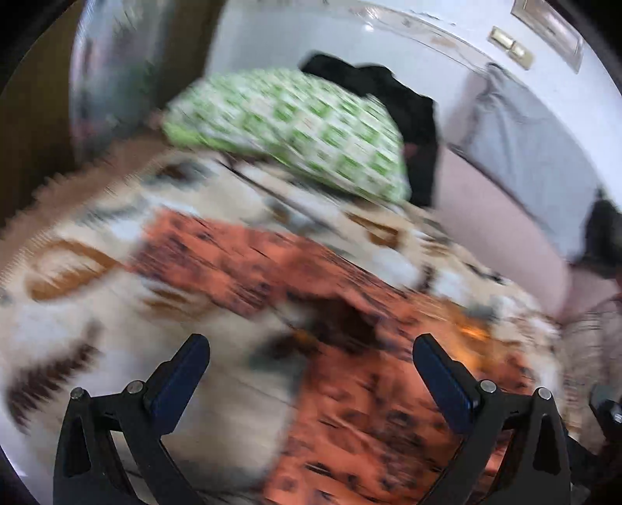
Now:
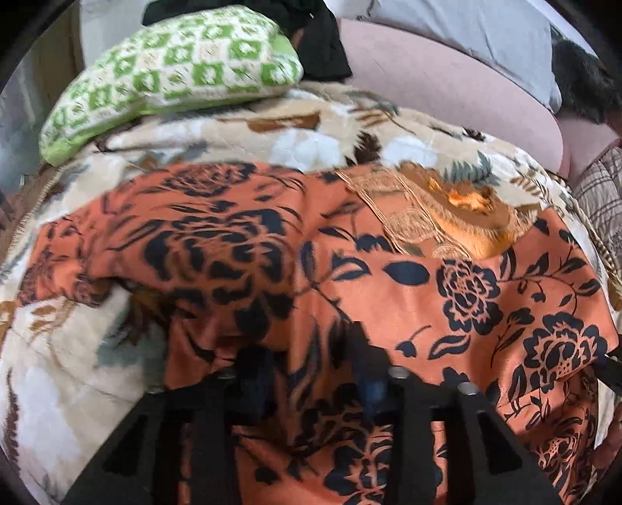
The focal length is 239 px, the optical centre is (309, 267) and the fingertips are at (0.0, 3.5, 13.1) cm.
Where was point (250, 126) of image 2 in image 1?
[363, 231]
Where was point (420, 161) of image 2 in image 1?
[454, 297]
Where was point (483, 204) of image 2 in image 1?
[482, 337]
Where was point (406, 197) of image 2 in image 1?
[441, 324]
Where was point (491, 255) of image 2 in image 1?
[476, 369]
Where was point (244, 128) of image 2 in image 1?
[360, 231]
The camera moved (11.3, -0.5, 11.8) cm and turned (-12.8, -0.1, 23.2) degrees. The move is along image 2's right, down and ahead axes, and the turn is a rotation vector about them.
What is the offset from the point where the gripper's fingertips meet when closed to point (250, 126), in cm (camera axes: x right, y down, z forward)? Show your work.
Same point in image 1: (363, 231)
Lens distortion: too large to triangulate
Estimated depth: about 22.6 cm
Right of the camera: about -6.6 cm
Down from the camera: about -15.6 cm
From the fingertips = (right, down, depth) - fingertips = (-6.6, -15.6, 22.6) - (0.0, 3.5, 13.1) = (-6.6, -19.1, 9.5) cm
Would the fingertips close on that exact spot? no
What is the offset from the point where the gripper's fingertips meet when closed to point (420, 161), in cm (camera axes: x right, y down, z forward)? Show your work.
Same point in image 1: (454, 297)
Lens distortion: too large to triangulate
Estimated depth: about 25.7 cm
Right of the camera: about 14.0 cm
Down from the camera: about -13.4 cm
From the fingertips = (right, down, depth) - fingertips = (14.0, -13.4, 25.7) - (0.0, 3.5, 13.1) = (14.0, -16.9, 12.6) cm
Would the fingertips close on that exact spot? no
